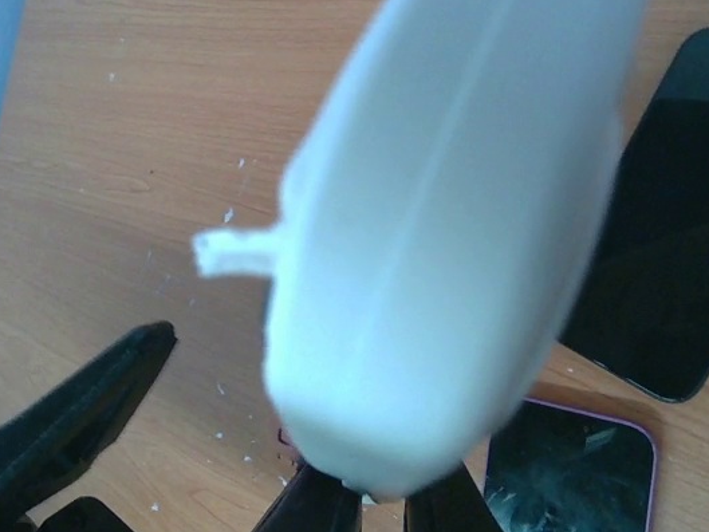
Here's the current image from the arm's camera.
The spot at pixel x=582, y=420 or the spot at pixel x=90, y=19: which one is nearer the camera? the spot at pixel x=582, y=420
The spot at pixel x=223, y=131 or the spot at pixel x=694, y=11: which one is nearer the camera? the spot at pixel x=694, y=11
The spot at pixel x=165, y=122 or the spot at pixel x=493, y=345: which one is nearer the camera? the spot at pixel x=493, y=345
